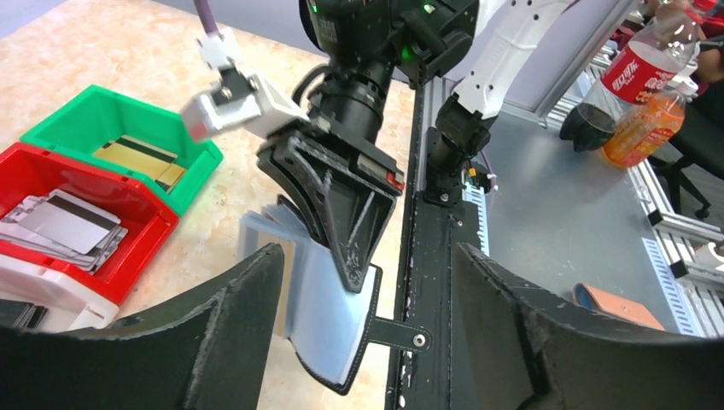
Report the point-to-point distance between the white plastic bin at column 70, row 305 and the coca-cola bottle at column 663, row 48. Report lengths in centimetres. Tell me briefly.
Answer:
Roughly 98 centimeters.
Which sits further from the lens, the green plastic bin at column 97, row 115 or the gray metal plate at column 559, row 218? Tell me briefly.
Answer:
The gray metal plate sits farther back.
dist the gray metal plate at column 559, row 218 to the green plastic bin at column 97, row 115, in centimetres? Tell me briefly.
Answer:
The distance is about 76 centimeters.
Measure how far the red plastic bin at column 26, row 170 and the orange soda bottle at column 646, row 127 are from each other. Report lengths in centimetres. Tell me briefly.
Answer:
Roughly 105 centimeters.
